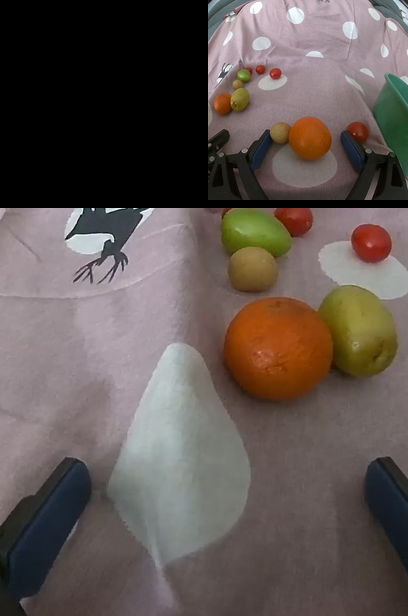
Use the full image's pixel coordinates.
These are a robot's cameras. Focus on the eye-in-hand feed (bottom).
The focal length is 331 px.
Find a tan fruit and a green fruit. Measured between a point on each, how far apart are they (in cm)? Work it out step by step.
Tan fruit: at (253, 268), depth: about 16.3 cm
Green fruit: at (255, 231), depth: about 18.2 cm
Gap in the image plane: about 2.9 cm
Depth gap = 18.2 - 16.3 = 1.9 cm
Total distance = sqrt(gap in the image plane^2 + depth gap^2) = sqrt(2.9^2 + 1.9^2) = 3.5 cm
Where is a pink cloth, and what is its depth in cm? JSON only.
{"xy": [14, 367], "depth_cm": 13.8}
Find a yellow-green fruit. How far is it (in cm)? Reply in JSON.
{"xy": [359, 331], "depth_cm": 12.4}
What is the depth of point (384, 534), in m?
0.094
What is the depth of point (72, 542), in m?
0.086
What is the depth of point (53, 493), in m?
0.081
